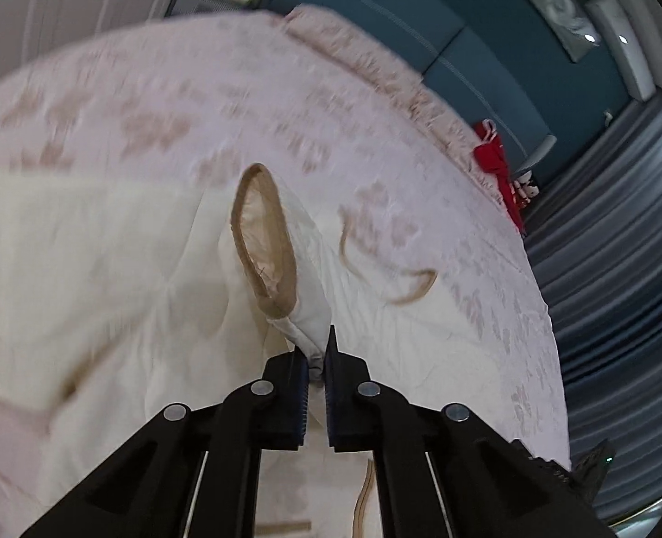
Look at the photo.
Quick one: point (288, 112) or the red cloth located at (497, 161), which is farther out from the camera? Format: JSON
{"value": "red cloth located at (497, 161)"}
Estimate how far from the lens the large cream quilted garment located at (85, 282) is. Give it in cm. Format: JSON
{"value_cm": 14.6}
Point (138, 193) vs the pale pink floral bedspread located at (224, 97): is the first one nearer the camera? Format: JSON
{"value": true}
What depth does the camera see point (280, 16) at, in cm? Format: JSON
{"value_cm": 97.1}
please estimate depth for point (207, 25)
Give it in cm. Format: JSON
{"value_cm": 53.0}
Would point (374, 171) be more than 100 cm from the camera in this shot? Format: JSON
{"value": false}
